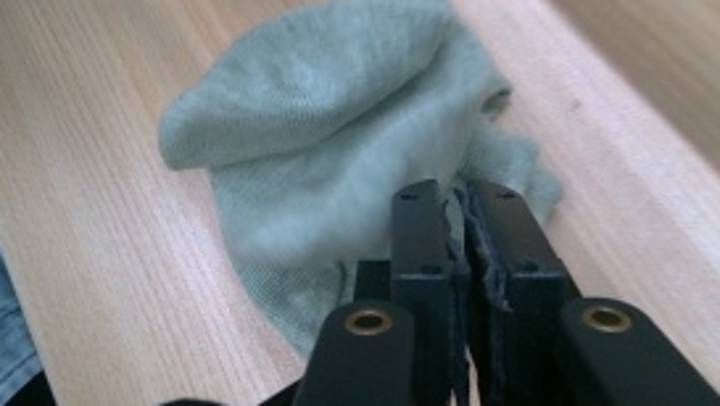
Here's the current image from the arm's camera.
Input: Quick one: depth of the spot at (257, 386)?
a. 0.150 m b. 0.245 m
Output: a. 0.150 m
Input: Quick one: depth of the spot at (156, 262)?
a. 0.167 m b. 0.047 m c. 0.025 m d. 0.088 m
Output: a. 0.167 m
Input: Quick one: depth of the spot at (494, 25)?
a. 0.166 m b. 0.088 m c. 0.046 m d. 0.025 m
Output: a. 0.166 m
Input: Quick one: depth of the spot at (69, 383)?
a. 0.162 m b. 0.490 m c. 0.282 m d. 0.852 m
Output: a. 0.162 m
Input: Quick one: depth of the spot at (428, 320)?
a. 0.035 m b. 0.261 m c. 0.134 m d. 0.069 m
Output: d. 0.069 m
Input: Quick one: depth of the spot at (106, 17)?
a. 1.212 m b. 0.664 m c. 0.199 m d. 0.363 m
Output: c. 0.199 m
